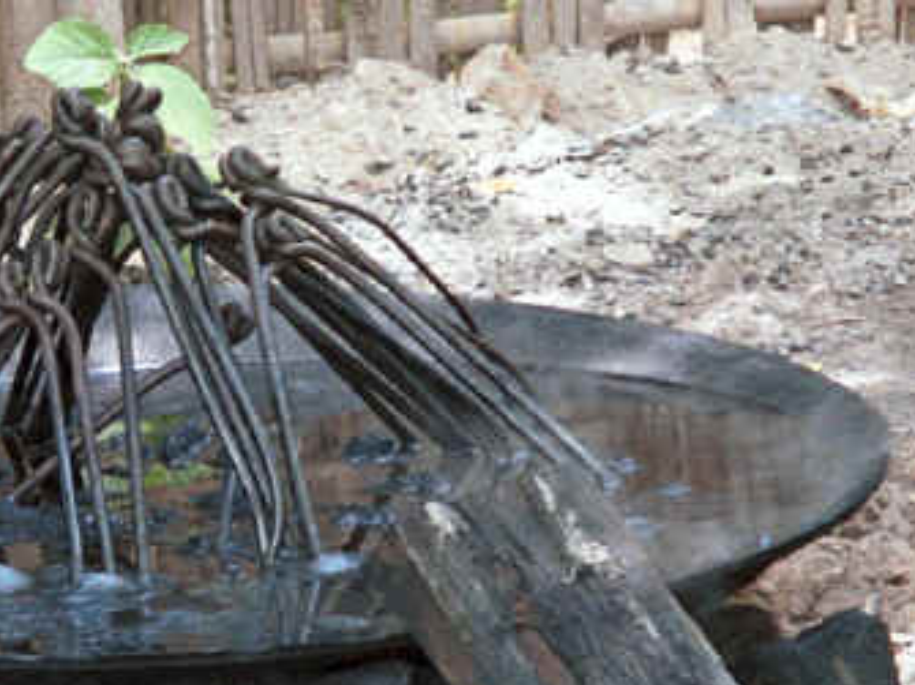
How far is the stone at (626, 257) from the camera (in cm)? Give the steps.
Edges: (602, 255), (655, 255)
Real size ≈ 16.0 cm
Size in pixels = 655 - 602 = 53 px
Focal length ≈ 2230 px
Depth = focal length · real size / size in pixels = 2230 · 16.0 / 53 = 673.2 cm
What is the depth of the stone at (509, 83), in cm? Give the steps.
Edges: (457, 73), (561, 110)
Real size ≈ 39.0 cm
Size in pixels = √((561 - 457)² + (110 - 73)²) = 110 px
Depth = focal length · real size / size in pixels = 2230 · 39.0 / 110 = 790.6 cm
